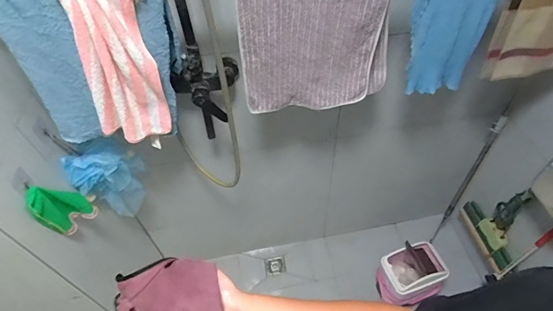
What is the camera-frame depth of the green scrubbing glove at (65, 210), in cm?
83.6
